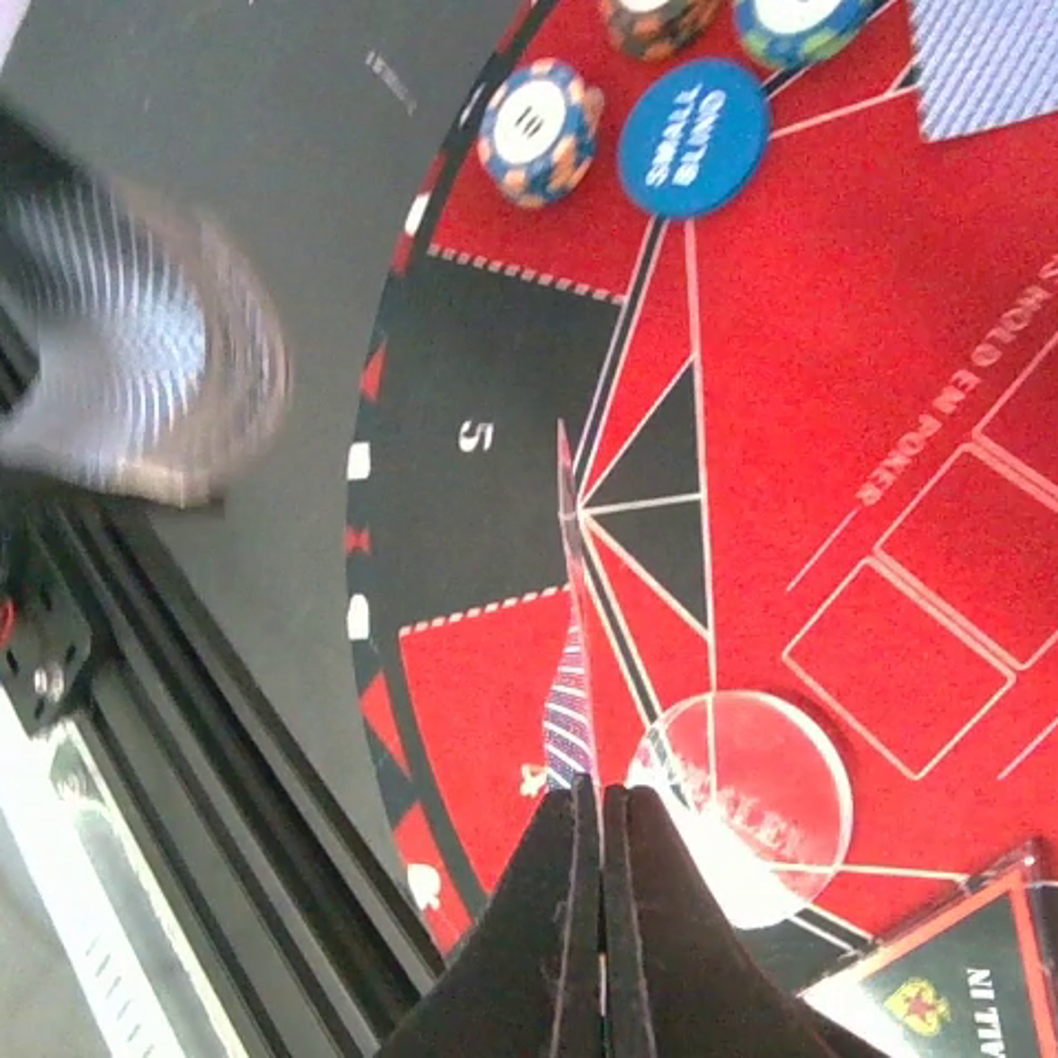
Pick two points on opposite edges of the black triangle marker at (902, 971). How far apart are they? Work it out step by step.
True span ≈ 5.4 cm
Opposite edges: (812, 984), (1044, 952)
Span in the image = sqrt((1044 - 812)^2 + (984 - 952)^2) = 234 px
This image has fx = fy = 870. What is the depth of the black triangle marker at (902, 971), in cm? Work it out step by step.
Depth = focal length * true span / span in the image = 870 * 5.4 / 234 = 20.1 cm
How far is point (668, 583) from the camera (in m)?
0.252
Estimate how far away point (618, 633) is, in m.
0.259
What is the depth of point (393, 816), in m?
0.297
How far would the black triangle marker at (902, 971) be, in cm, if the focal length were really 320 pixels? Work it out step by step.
Depth = focal length * true span / span in the image = 320 * 5.4 / 234 = 7.4 cm
